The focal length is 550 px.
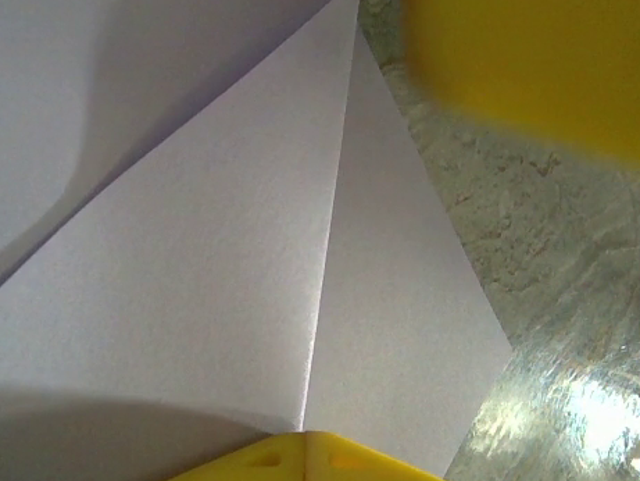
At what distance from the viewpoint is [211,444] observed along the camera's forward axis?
0.08m

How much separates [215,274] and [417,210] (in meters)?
0.05

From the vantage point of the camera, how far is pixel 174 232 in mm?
75

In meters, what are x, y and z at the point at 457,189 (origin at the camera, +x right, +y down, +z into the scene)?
(0.030, -0.011, 0.122)

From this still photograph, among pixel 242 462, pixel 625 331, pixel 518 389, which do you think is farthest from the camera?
pixel 625 331

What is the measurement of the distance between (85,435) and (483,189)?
0.322 feet

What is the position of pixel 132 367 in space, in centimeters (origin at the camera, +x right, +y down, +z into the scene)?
(-2.5, 1.7, 7.2)

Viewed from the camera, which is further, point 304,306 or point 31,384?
point 304,306

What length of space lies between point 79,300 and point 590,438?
0.17m

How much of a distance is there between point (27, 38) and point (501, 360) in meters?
0.12

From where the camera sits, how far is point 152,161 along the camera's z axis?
0.07 m

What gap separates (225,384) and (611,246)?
0.15 m

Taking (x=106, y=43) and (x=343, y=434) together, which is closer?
(x=106, y=43)

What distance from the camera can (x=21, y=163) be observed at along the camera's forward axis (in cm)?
6.3

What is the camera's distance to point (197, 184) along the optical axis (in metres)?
0.08

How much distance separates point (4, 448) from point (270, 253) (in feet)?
0.15

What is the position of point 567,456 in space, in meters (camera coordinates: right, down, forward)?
(0.077, 0.067, 0.169)

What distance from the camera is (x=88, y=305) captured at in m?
0.07

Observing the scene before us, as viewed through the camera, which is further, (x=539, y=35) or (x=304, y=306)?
(x=304, y=306)

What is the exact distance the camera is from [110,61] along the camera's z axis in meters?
0.07

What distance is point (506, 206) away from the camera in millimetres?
135

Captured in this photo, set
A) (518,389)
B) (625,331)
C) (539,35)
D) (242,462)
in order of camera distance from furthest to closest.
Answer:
(625,331) > (518,389) > (242,462) > (539,35)

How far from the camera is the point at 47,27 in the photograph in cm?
6.4
